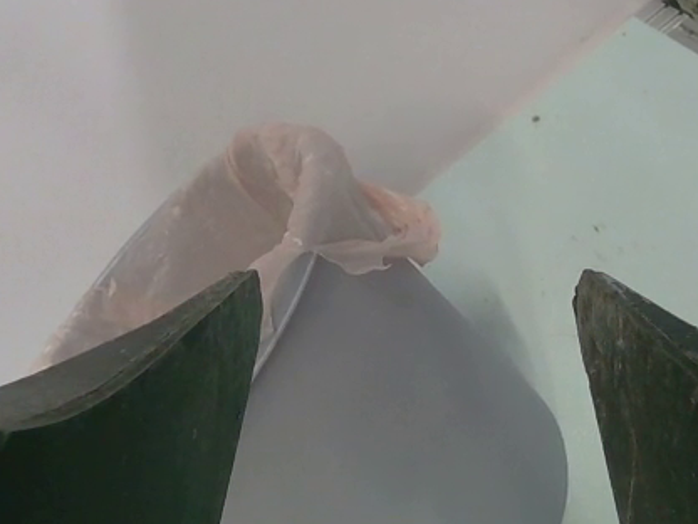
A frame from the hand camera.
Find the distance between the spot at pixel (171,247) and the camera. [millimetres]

Approx. 456 millimetres.

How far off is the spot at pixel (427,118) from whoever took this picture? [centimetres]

Approx. 73.8 centimetres.

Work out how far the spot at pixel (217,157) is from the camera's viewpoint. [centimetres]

Approx. 43.4 centimetres.

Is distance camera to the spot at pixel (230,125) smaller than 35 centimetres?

No.

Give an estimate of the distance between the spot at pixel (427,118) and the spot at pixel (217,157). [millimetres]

Approx. 363 millimetres.

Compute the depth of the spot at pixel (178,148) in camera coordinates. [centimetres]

Approx. 73.2 centimetres.

